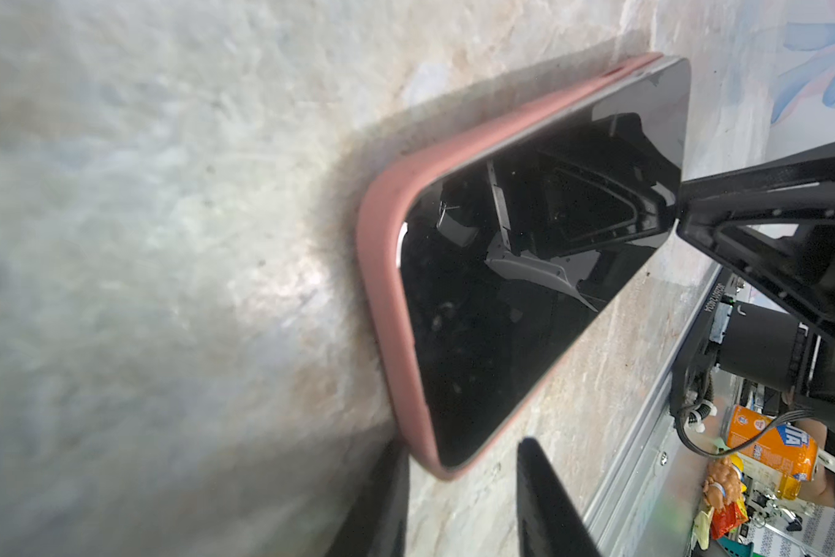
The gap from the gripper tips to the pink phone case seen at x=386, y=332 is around 4 centimeters.
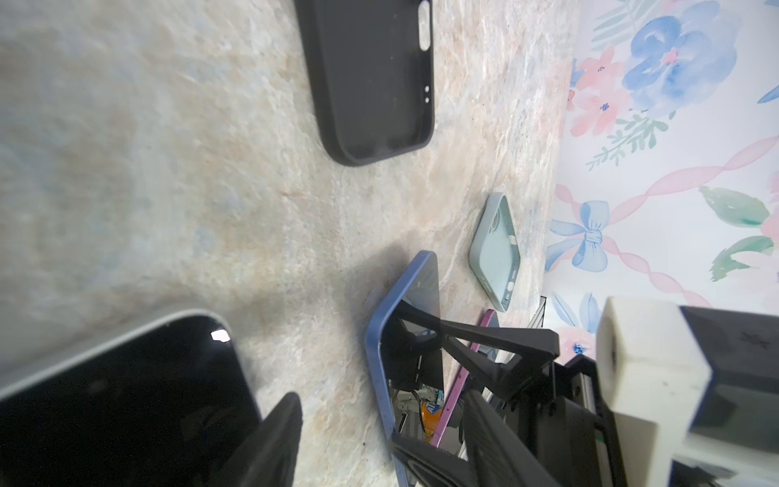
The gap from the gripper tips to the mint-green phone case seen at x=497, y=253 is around 25 centimeters.
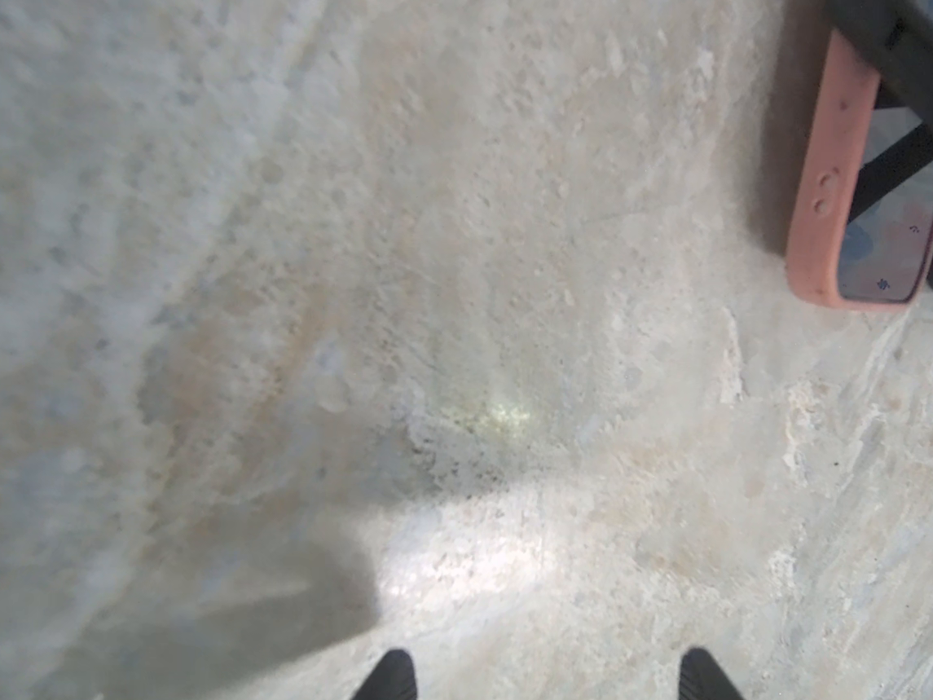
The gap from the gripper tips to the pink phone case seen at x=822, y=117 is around 12 centimeters.
